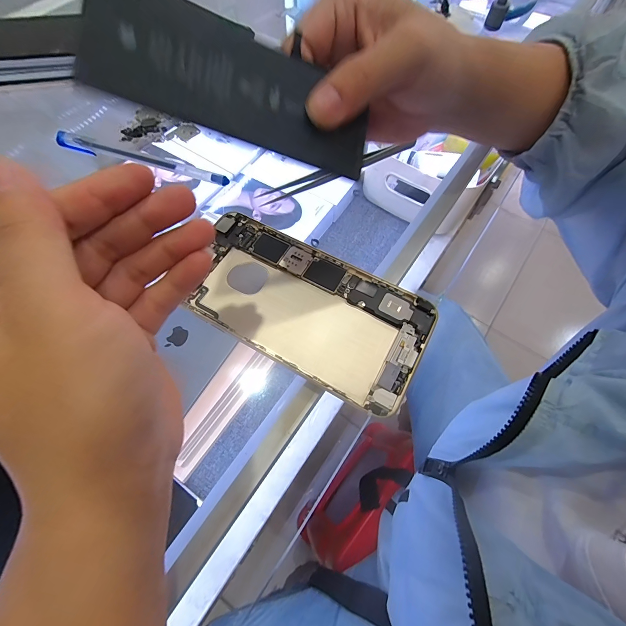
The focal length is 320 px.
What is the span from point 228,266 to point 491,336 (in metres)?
1.18

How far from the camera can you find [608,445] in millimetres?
163

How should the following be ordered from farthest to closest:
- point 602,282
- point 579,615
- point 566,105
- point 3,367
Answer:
point 602,282, point 566,105, point 579,615, point 3,367

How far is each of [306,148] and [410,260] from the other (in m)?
0.11

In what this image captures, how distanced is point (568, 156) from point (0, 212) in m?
0.29

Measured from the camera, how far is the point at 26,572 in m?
0.08

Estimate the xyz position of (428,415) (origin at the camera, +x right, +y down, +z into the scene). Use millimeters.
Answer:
(191, 170, 523)

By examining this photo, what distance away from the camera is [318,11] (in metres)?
0.15

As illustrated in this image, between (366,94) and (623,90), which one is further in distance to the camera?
(623,90)

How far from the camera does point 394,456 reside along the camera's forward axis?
690mm

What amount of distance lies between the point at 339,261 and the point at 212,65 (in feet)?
0.38

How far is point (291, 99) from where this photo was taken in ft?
0.47

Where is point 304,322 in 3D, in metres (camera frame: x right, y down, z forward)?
(-0.005, 0.006, 0.191)

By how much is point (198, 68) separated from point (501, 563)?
0.849 feet

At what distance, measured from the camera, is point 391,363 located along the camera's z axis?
6.93 inches

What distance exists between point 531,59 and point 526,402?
211mm

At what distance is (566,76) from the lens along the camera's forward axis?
19.7 centimetres

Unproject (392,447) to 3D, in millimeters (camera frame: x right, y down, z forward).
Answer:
(180, 303, 711)

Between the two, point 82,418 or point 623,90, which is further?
point 623,90

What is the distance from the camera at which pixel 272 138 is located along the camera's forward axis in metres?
0.14

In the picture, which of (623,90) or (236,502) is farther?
(623,90)

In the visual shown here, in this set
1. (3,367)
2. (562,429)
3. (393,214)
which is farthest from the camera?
(393,214)

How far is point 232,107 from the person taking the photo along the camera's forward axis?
0.433ft
